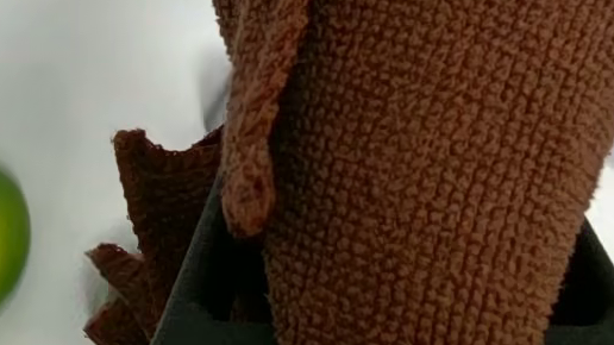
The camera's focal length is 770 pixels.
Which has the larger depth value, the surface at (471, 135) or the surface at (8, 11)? The surface at (8, 11)
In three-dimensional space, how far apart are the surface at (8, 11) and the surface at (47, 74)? About 5 cm
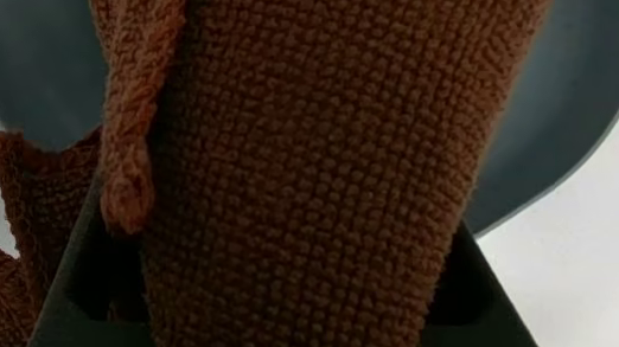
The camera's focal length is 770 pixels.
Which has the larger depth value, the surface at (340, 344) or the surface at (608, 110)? The surface at (608, 110)
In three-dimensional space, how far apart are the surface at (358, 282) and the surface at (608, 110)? About 14 cm
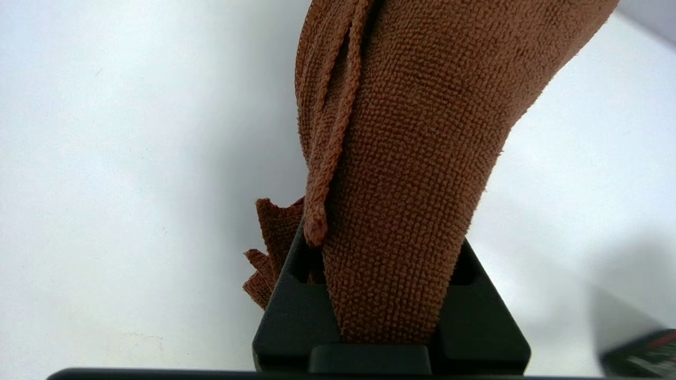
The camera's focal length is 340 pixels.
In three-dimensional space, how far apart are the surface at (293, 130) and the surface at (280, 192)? About 3 cm
